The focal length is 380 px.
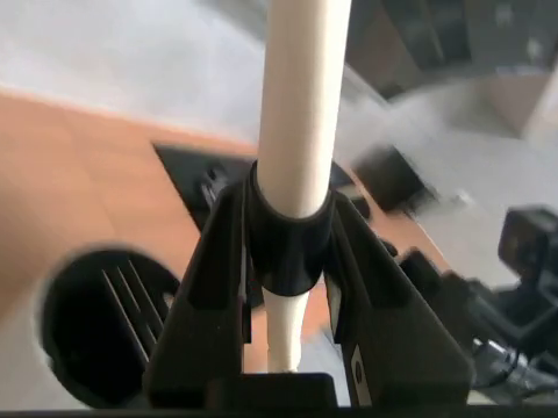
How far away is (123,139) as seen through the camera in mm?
767

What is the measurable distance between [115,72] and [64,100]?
0.371ft

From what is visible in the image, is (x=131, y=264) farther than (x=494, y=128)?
No

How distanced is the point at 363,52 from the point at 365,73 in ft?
0.288

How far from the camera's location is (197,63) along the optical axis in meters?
0.848

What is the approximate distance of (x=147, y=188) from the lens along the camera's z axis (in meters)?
0.737

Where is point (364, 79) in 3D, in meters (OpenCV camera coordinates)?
(0.219, -0.337, 1.001)

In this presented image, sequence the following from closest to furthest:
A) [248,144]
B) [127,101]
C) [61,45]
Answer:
[61,45] < [127,101] < [248,144]

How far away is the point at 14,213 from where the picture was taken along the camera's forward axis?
0.488 m

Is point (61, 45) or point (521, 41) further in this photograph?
point (521, 41)

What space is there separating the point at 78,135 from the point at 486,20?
854mm

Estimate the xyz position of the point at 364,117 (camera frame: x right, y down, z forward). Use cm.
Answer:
(32.1, -34.7, 146.8)

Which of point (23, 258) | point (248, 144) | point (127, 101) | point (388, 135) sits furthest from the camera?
point (388, 135)

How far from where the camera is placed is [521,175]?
6.497 feet

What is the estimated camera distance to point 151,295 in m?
0.316

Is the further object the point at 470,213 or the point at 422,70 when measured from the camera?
the point at 470,213

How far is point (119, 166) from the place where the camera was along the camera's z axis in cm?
71.0

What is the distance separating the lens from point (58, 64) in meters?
0.652

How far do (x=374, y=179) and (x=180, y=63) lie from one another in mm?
1265

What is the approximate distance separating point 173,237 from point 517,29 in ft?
2.826

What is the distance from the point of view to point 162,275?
1.091ft

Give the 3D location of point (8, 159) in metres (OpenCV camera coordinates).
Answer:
(-0.396, -0.073, 0.529)

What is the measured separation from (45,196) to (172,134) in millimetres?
434
